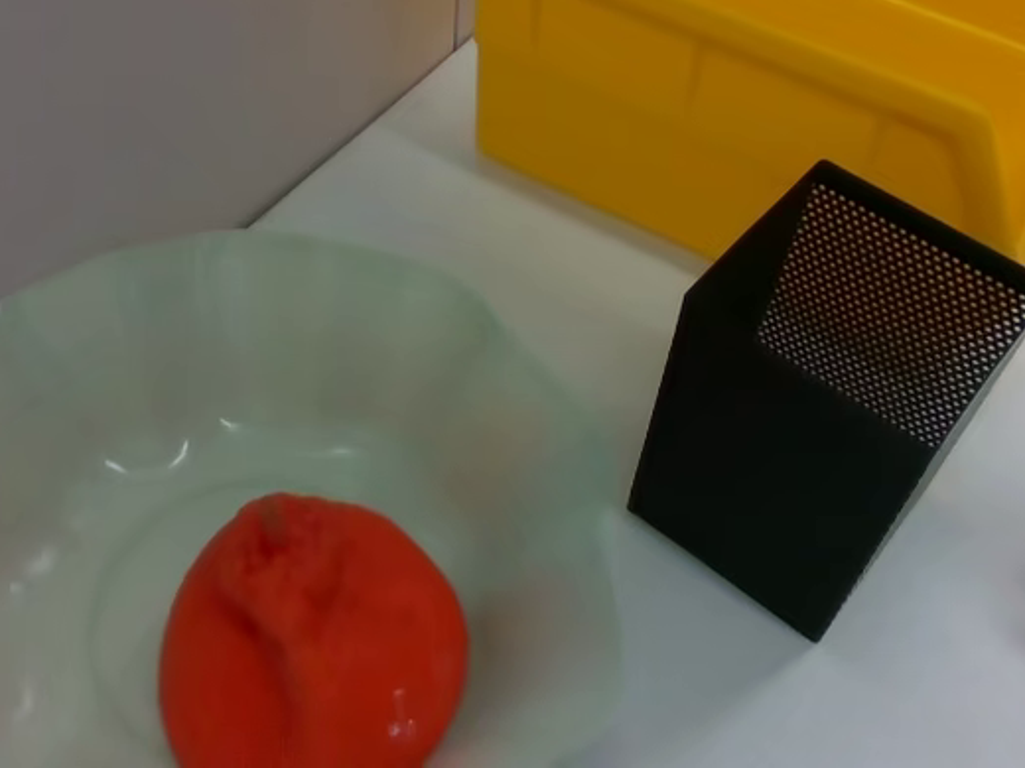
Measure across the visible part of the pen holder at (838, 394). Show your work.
True span ≈ 12.7 cm
Edge pixels: (695, 556), (924, 213)
Span in pixels = √((924 − 695)² + (556 − 213)²) = 412 px
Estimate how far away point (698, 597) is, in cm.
37.9
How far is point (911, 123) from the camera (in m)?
0.37
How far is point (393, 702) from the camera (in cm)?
30.2
